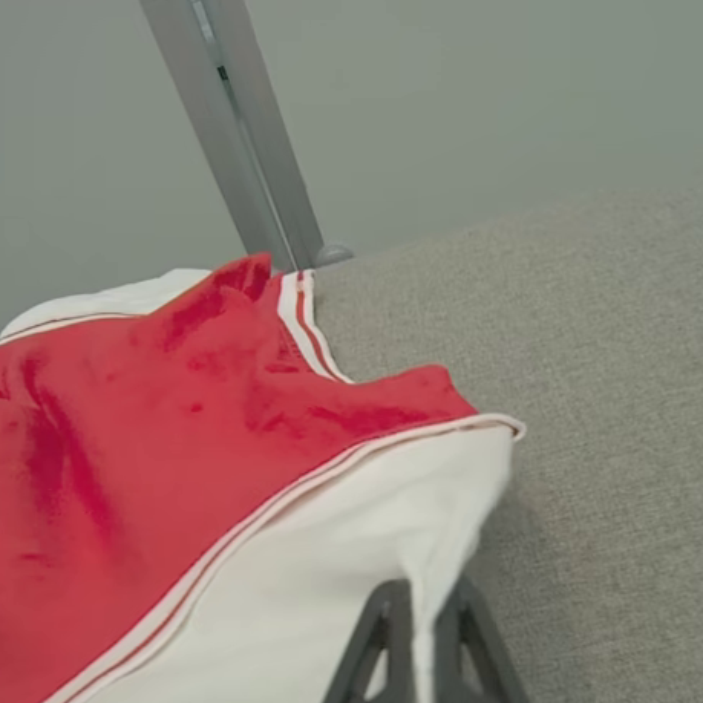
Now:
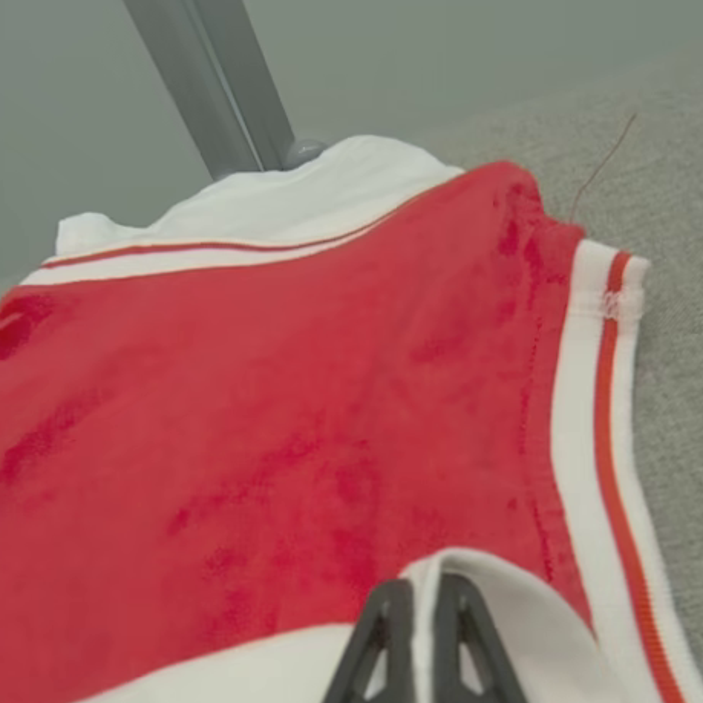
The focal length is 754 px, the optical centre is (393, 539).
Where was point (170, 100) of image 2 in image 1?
[224, 209]
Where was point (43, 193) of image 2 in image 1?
[114, 277]
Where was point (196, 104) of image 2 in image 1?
[245, 213]
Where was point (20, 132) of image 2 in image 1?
[102, 228]
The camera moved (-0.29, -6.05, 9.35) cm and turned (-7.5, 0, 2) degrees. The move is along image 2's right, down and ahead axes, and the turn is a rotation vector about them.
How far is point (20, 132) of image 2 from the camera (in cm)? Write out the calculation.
Same point in image 1: (102, 228)
Lens distortion: too large to triangulate
Depth ≈ 53.2 cm
